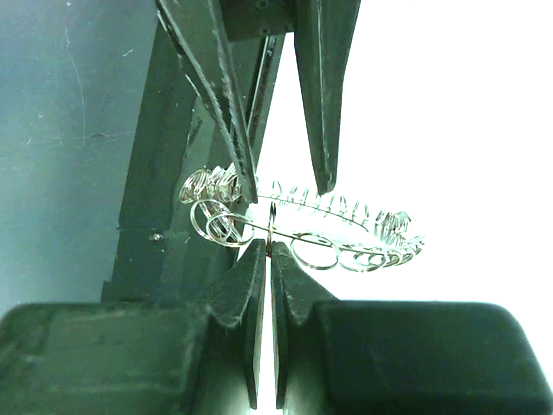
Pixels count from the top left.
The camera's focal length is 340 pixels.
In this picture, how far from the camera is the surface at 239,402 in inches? 2.9 inches
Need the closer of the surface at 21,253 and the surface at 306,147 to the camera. The surface at 306,147
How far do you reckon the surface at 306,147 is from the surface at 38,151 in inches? 13.9 inches
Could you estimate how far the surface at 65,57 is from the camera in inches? 17.1 inches
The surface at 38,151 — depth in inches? 17.4 inches
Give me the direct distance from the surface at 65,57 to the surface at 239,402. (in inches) 19.9 inches
